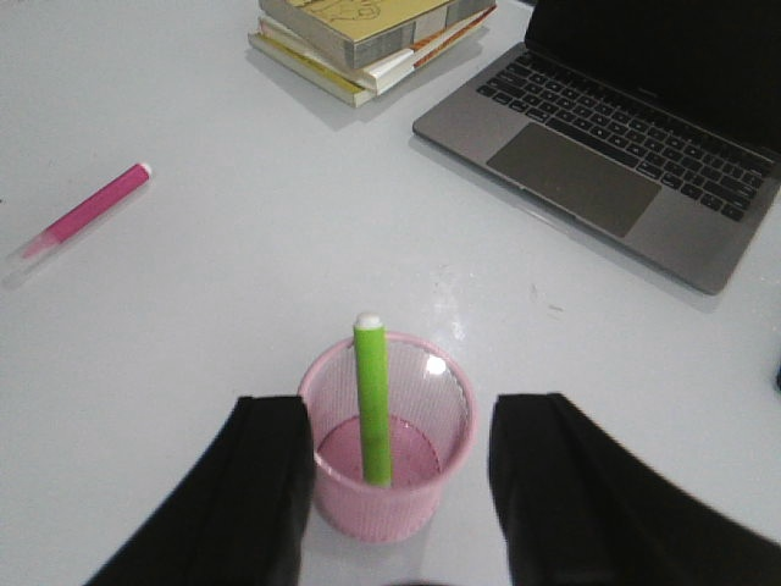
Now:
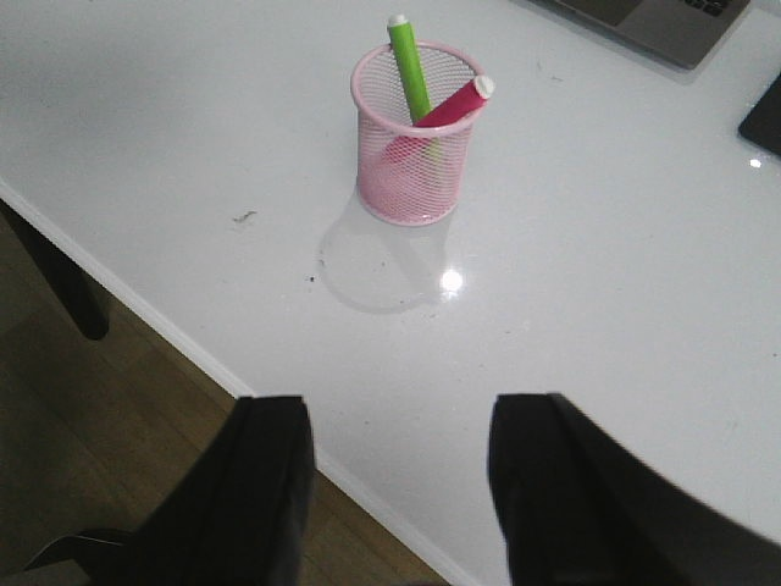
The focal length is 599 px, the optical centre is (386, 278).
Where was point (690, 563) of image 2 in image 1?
on the gripper
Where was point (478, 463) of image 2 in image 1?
out of view
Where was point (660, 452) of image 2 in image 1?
out of view
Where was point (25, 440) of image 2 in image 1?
out of view
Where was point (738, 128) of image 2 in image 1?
[776, 379]
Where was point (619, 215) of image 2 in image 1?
hidden
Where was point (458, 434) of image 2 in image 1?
out of view
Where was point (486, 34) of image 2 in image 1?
[474, 245]
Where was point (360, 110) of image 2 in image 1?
hidden
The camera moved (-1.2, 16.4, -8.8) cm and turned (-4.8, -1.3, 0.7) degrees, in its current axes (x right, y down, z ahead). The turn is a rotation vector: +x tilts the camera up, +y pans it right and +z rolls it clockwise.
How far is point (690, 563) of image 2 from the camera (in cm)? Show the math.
In image 1: it moves with the camera, so can't triangulate
Estimated depth ≈ 6.8 cm
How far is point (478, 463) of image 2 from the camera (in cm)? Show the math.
In image 1: out of view, so can't triangulate
Estimated depth ≈ 35.7 cm
